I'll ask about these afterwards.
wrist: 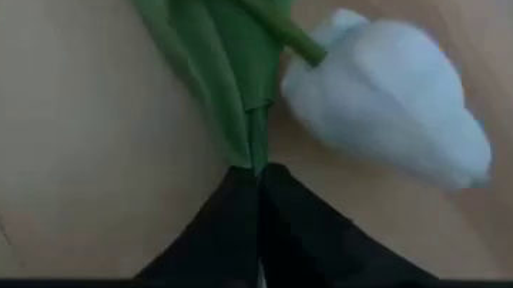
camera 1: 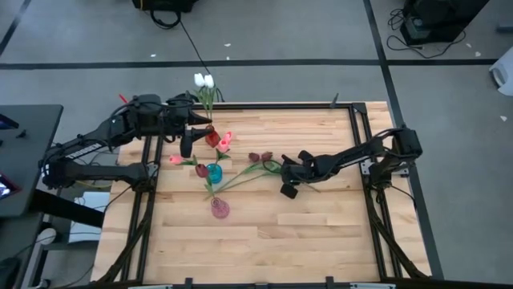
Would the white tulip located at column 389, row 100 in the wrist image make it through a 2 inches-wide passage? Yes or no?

Yes.

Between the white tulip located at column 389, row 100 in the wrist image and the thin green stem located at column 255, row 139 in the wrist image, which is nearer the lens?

The white tulip, it seems.

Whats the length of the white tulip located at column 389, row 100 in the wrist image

Roughly 1.7 inches.

